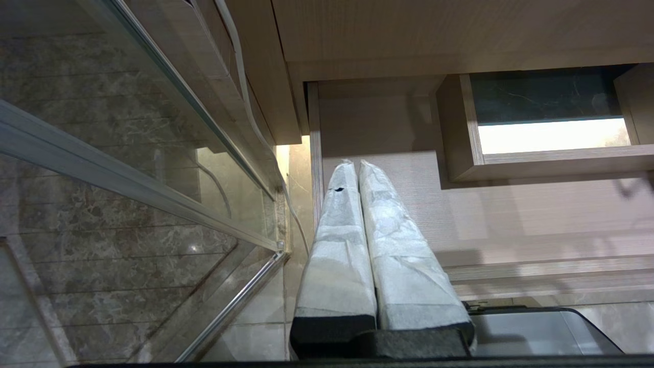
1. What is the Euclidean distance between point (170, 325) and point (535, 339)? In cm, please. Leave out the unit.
43.8
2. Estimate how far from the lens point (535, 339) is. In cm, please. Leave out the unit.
36.4
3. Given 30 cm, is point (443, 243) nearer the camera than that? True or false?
false
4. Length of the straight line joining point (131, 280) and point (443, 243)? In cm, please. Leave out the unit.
39.7
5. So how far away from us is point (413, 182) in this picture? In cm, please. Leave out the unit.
37.7
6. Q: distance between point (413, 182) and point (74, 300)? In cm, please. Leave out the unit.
44.9
